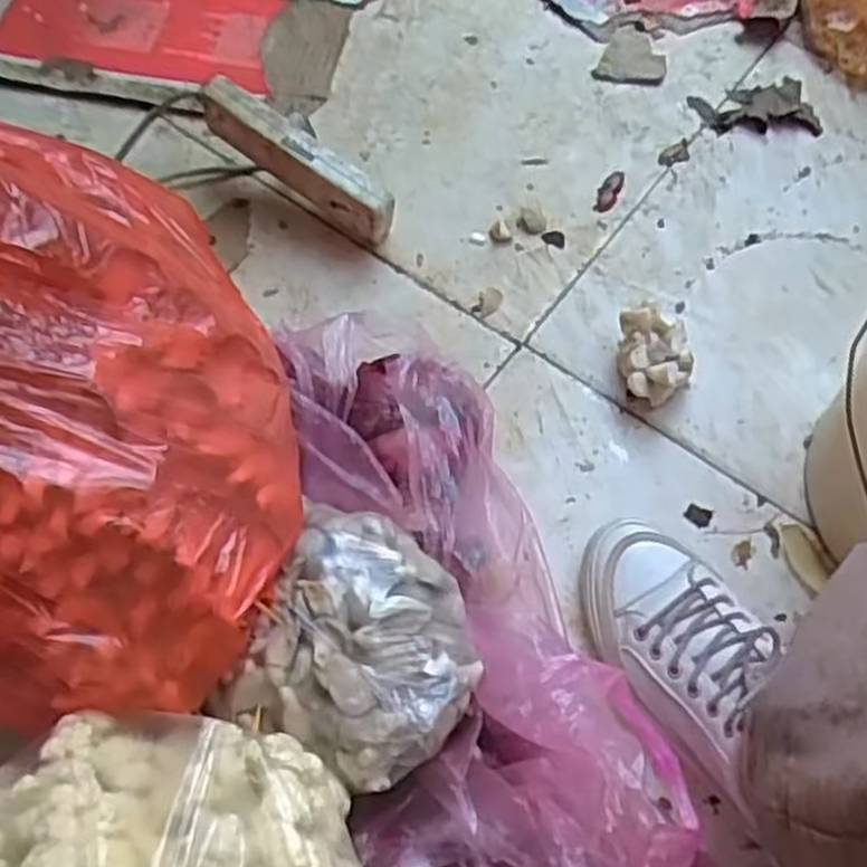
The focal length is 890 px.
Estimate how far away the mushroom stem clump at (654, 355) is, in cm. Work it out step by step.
Edge pixels: (652, 302), (652, 409)
Actual span ~ 8.0 cm
Span in pixels = 409 - 302 = 107 px
Depth = focal length * actual span / span in pixels = 890 * 8.0 / 107 = 66.5 cm
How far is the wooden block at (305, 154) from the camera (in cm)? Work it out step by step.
Edge pixels: (201, 88), (389, 231)
Actual span ~ 18.9 cm
Span in pixels = sqrt((389 - 201)**2 + (231 - 88)**2) = 236 px
Depth = focal length * actual span / span in pixels = 890 * 18.9 / 236 = 71.3 cm
